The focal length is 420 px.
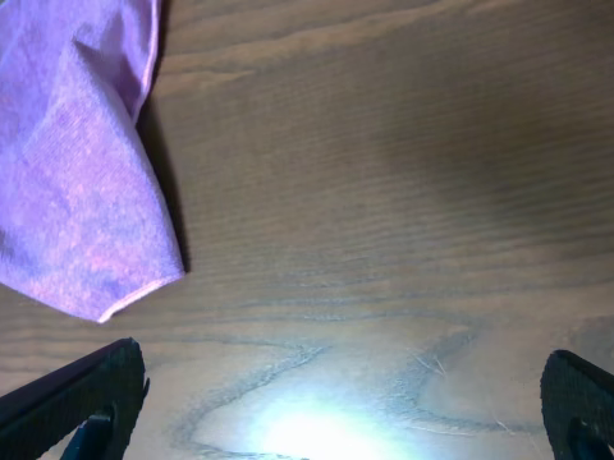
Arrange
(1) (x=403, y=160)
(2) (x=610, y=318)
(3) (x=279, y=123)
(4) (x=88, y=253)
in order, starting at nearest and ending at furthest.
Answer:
(2) (x=610, y=318), (1) (x=403, y=160), (3) (x=279, y=123), (4) (x=88, y=253)

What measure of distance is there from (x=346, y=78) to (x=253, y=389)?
198 mm

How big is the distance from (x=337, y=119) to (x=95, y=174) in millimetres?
170

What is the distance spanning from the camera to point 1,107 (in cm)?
34.5

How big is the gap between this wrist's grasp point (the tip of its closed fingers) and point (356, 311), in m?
0.14

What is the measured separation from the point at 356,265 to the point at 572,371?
0.528 feet

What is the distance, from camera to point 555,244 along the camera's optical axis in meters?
0.20

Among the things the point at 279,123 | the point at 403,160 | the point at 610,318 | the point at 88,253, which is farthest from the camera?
the point at 88,253

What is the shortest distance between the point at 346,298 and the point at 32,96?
28.3cm

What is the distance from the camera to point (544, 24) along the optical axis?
221 mm

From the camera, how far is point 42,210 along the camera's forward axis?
316 mm

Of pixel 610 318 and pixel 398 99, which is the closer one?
pixel 610 318

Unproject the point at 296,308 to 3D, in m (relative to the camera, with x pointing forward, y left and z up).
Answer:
(0.248, 0.006, -0.047)

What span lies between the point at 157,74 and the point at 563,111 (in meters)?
0.27

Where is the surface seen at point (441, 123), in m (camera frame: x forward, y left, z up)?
(0.233, -0.078, 0.062)

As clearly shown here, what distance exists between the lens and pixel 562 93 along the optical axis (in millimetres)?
213

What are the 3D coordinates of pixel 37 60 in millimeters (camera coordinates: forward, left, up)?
(333, 206, 130)

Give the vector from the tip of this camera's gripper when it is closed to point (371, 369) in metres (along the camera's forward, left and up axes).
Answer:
(0.133, -0.028, -0.043)

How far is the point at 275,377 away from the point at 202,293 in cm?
7.1

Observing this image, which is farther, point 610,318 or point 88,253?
point 88,253

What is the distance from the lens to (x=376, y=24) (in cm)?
25.5

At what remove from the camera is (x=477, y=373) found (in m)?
0.21

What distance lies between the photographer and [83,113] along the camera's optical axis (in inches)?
12.04

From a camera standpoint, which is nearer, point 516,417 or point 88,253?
point 516,417

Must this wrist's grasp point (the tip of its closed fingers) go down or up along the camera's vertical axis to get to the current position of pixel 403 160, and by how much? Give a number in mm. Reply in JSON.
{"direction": "up", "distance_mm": 75}

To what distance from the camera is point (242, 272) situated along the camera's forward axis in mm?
263

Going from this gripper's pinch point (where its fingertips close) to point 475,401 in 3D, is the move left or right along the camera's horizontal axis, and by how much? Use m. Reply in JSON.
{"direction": "right", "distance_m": 0.079}
